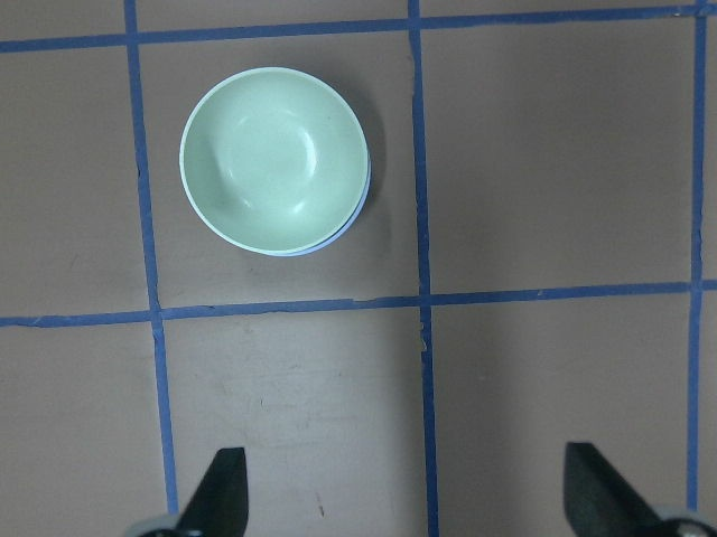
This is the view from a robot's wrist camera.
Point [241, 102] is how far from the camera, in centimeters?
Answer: It's about 40.1 cm away.
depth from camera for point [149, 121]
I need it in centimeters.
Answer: It's 45.1 cm away.
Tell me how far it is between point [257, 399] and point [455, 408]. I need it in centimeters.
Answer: They're about 18.1 cm apart.
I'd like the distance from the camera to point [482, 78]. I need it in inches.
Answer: Maybe 17.5 in.
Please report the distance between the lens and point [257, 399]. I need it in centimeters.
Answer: 47.4 cm, roughly.
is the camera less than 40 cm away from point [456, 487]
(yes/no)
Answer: No
